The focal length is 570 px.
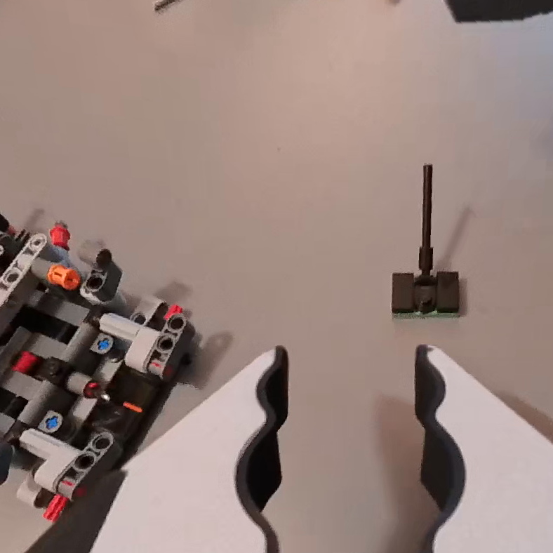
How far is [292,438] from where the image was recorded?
0.189 m

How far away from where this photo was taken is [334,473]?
0.178 m

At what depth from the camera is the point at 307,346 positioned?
0.209 meters

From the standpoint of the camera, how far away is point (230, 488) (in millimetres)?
85

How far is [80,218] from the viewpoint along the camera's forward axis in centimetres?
27.4

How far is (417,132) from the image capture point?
0.839 feet
